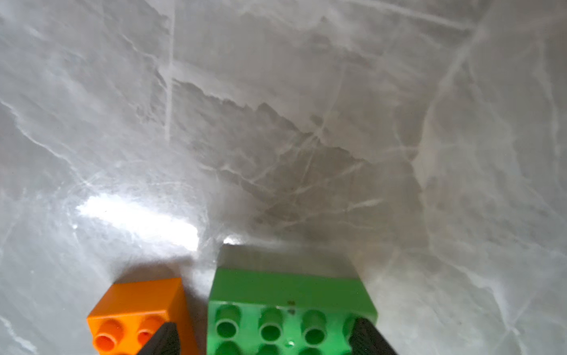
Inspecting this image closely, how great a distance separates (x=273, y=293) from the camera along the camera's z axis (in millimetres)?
106

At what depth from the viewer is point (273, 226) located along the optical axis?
0.111 meters

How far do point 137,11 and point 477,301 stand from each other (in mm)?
175

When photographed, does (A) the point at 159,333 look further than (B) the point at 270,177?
No

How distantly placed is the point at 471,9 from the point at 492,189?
6.2cm

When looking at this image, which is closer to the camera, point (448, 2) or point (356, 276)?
point (448, 2)

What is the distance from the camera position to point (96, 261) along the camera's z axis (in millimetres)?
110

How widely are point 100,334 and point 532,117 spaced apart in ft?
0.575

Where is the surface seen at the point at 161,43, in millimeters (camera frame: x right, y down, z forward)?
(-42, -43, 90)

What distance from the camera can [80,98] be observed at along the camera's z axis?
92mm

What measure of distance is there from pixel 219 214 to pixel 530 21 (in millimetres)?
124

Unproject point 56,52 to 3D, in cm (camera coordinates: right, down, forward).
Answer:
(-7.9, -4.0, 8.7)

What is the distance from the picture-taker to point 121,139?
0.318 feet

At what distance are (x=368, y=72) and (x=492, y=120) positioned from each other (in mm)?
49

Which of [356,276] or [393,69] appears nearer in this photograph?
[393,69]

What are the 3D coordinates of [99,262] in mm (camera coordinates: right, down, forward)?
(-80, 35, 110)

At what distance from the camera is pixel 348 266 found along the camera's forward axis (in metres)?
0.119

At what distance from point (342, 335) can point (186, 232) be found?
0.236 feet

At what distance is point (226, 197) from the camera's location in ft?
0.349

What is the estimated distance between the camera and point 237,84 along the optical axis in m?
0.095

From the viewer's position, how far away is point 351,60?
9.6cm
